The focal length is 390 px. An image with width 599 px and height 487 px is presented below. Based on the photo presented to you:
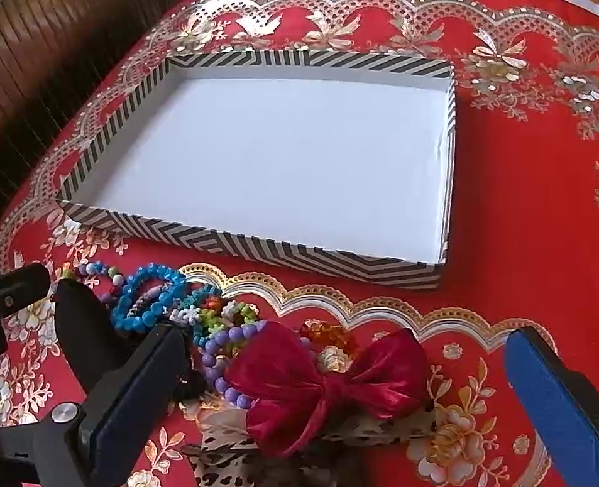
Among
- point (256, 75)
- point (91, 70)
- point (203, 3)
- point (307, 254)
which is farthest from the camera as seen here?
point (91, 70)

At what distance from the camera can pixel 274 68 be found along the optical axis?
1.272 feet

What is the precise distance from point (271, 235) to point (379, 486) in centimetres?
18.8

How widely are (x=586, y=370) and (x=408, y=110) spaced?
269 millimetres

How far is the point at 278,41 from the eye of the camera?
45.6 centimetres

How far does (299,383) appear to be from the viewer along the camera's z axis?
0.652 ft

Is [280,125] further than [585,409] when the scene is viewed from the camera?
Yes

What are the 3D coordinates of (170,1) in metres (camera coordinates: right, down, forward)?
(-0.306, -0.535, 0.717)

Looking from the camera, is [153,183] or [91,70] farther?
[91,70]

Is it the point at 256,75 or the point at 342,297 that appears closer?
the point at 342,297

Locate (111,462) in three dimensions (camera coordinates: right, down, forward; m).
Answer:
(-0.043, 0.049, 0.069)

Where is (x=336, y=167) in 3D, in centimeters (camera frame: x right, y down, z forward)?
(3.0, -6.2, 31.4)

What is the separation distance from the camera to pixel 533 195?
269 mm

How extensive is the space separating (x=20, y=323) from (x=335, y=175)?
319 millimetres

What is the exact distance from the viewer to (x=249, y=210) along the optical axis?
12.04 inches

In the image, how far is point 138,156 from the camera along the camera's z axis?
368 millimetres

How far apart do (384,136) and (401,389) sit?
224 millimetres

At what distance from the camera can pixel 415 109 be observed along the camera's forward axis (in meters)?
0.337

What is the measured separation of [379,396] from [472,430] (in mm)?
77

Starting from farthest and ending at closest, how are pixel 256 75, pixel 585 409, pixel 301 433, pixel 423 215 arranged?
pixel 256 75 → pixel 423 215 → pixel 301 433 → pixel 585 409

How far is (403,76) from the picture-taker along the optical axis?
1.144 ft

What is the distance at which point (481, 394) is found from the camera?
0.202 metres

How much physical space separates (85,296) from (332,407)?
0.610 ft
